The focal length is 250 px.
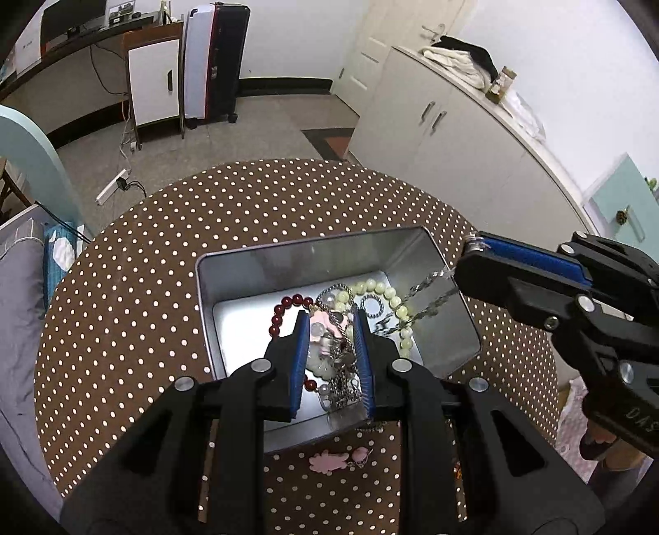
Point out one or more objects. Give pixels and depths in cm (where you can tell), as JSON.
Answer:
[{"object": "silver metal tin", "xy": [313, 249], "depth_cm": 13.8}, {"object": "round polka-dot table", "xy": [165, 255], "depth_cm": 16.3}, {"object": "silver chain", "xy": [422, 284]}, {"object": "pink charm", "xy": [328, 321], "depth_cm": 16.8}]

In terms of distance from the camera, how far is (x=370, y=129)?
116.7 cm

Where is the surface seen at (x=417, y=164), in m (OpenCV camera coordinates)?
(0.368, -0.387, 1.003)

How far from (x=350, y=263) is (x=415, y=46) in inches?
67.10

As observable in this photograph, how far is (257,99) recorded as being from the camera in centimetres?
159.4

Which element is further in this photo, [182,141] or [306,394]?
[182,141]

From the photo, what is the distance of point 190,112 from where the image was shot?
3.724 ft

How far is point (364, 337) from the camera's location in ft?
0.317

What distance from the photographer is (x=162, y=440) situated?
0.144 ft

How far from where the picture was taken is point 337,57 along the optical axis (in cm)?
170.4

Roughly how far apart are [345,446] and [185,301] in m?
0.146

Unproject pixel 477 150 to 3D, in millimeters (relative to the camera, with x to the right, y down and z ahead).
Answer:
(521, -372, 744)

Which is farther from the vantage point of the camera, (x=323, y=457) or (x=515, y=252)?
(x=323, y=457)

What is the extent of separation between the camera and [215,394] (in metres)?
0.068

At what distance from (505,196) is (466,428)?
2.923 ft

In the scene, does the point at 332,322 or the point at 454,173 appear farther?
the point at 454,173

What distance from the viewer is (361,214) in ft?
0.796

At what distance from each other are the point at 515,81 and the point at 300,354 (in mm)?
1377
